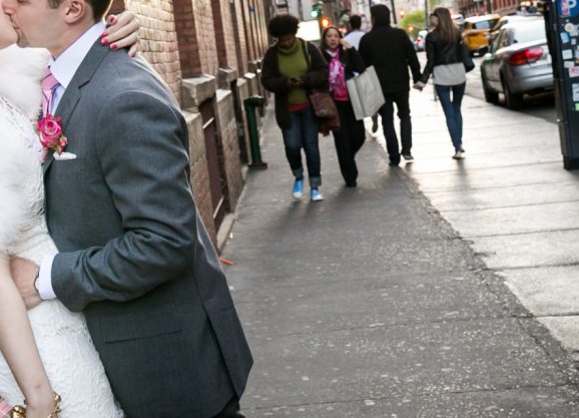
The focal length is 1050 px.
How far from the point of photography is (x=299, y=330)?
645 cm

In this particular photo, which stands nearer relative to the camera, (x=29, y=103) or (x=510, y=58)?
(x=29, y=103)

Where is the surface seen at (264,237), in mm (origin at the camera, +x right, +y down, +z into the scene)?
(-229, 260, 9777)

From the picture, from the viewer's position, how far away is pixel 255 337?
6405 millimetres

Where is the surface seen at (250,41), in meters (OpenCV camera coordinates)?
(-0.89, -3.87, 24.23)

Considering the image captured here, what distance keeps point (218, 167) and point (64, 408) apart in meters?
8.59

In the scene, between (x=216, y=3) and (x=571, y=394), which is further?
(x=216, y=3)

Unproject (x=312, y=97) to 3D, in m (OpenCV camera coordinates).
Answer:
(0.25, -1.23, 11.61)

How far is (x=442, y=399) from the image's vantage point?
503cm

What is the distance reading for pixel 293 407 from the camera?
16.8ft

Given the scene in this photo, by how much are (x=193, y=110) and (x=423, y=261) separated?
2.42m

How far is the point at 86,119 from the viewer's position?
2.58 meters

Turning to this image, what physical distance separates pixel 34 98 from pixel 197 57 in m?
7.94

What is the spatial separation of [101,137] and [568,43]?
9.59 m

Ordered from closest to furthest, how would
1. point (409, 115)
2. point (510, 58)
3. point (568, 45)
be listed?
point (568, 45), point (409, 115), point (510, 58)

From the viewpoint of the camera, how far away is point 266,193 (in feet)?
41.8

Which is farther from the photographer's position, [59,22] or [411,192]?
[411,192]

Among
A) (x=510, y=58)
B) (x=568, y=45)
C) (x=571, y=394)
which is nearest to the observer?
(x=571, y=394)

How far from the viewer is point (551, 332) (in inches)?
232

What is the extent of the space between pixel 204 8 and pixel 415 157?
13.2 feet

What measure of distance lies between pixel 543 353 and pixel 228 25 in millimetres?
10997

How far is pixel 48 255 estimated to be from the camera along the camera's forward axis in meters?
2.67

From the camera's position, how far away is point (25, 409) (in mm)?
2571
